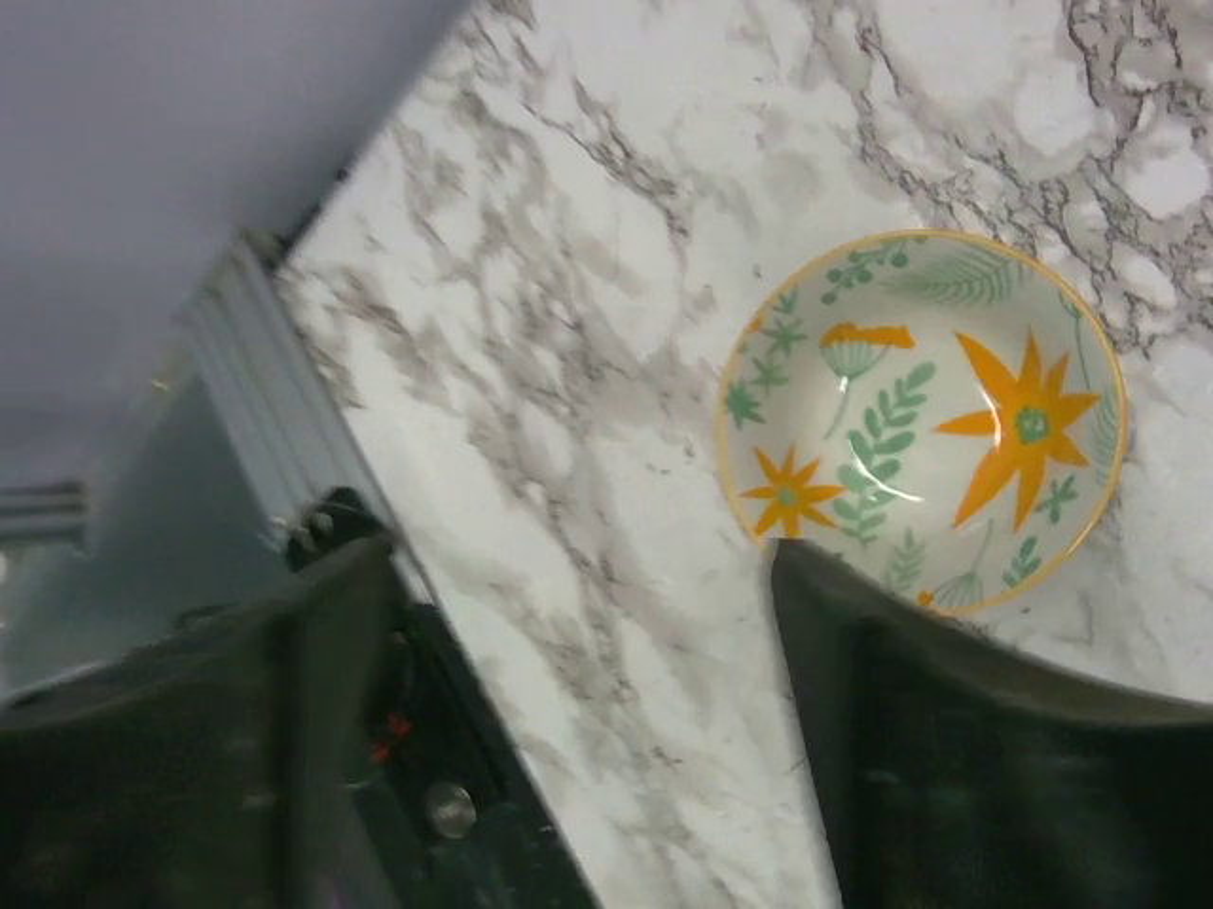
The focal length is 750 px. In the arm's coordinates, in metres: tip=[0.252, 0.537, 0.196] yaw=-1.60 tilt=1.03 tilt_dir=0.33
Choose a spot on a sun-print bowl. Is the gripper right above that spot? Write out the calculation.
Sun-print bowl: pixel (920, 421)
Going straight down, the gripper lands at: (773, 524)
Offset right in the image ≈ 0.045 m
Offset up in the image ≈ 0.035 m
Image right, in the arm's axes = (cos(yaw), sin(yaw)) = (cos(-1.60), sin(-1.60)) = (-0.029, -1.000)
Image up, in the arm's axes = (-sin(yaw), cos(yaw)) = (1.000, -0.029)
Move = offset right × image right + offset up × image up = 0.045 × (-0.029, -1.000) + 0.035 × (1.000, -0.029) = (0.034, -0.046) m
New position = tip + move = (0.252, 0.537) + (0.034, -0.046) = (0.286, 0.491) m
Distance to move = √(0.034² + (-0.046)²) = 0.057 m
Lined up (within 0.02 m)? 0.057 ≥ 0.02, so no
